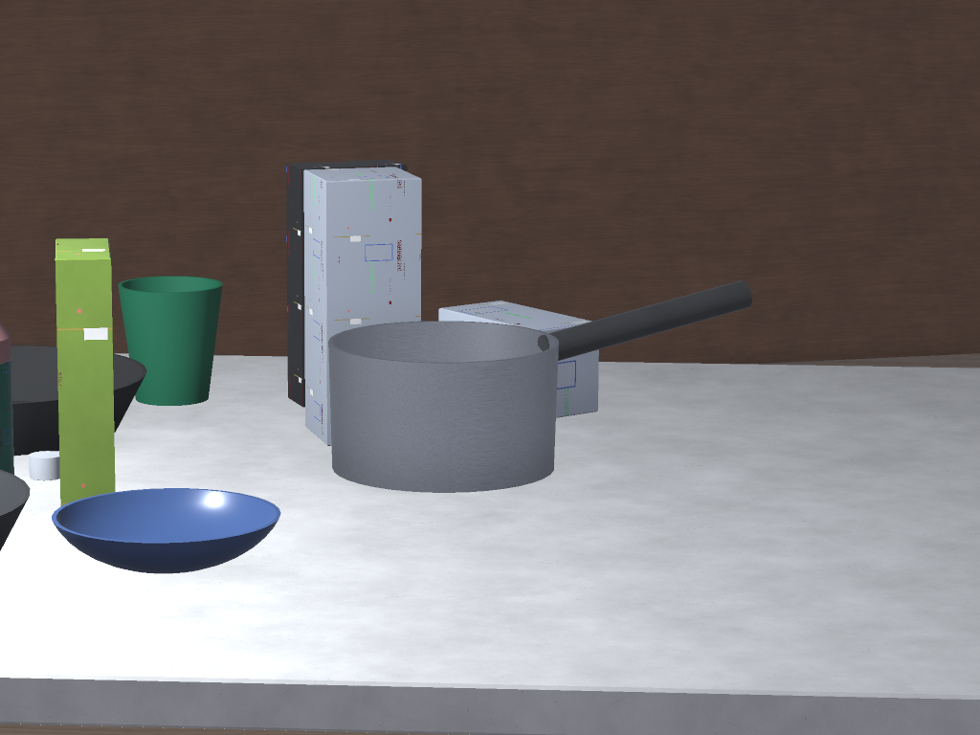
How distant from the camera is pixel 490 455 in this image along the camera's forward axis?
6.946 ft

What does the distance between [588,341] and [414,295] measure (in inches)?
5.67

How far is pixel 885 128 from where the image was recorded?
237.07 inches

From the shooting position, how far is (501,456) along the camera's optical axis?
212.2cm

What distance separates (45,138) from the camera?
219.95 inches

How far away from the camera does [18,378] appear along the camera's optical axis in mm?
2409

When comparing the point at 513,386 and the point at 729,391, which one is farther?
the point at 729,391

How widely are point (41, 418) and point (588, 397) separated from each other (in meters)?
0.450

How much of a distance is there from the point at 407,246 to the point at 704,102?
12.198 ft

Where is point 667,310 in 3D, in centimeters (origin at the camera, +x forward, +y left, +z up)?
(223.7, -13.4, 4.3)

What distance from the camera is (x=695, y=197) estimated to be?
5944 mm

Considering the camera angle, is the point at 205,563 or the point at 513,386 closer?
the point at 205,563

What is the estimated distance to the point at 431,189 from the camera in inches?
228.31

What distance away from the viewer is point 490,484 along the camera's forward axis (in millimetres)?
2122

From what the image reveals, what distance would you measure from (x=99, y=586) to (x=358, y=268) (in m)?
0.461

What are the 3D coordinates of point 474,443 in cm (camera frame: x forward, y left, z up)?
(211.1, 1.1, -5.4)
